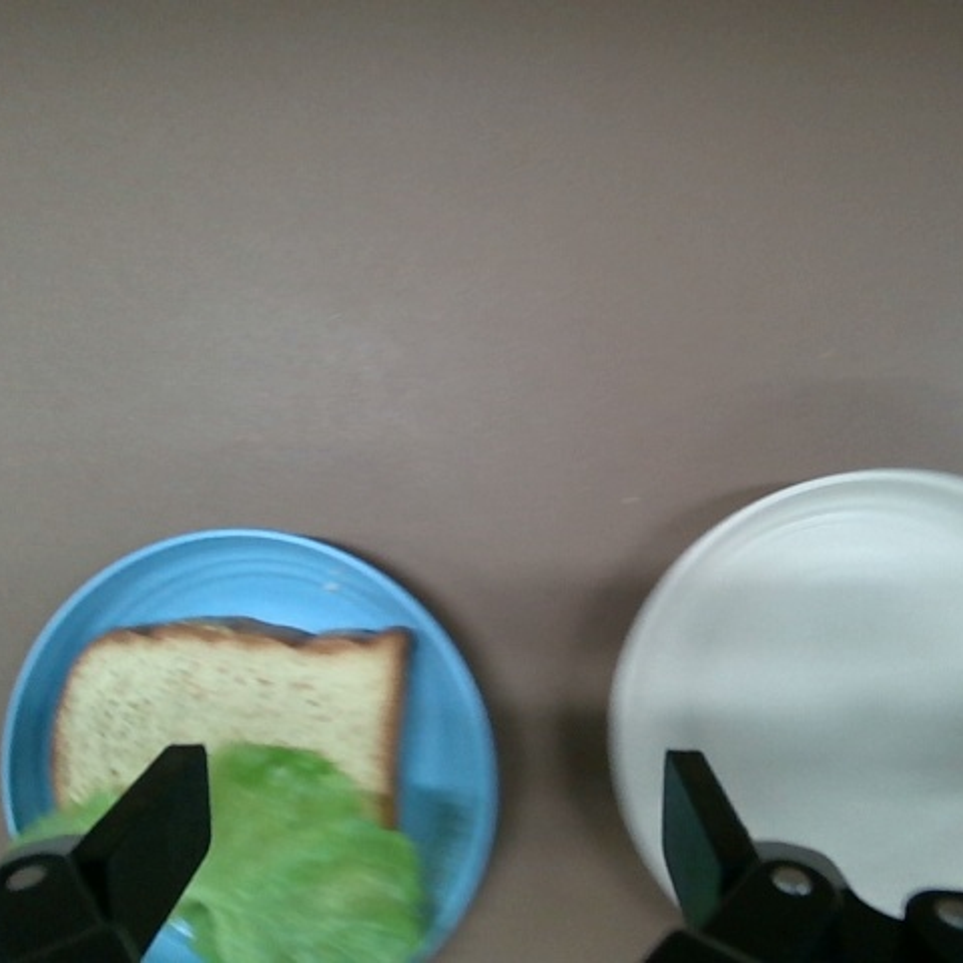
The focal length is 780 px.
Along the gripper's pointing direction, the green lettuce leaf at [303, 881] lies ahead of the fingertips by 0.114 m.
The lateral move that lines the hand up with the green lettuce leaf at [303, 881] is 0.059 m left.
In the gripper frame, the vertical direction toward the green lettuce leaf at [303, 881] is down.
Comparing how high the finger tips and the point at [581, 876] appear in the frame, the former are higher.
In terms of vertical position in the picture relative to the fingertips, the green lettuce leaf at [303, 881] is further down.
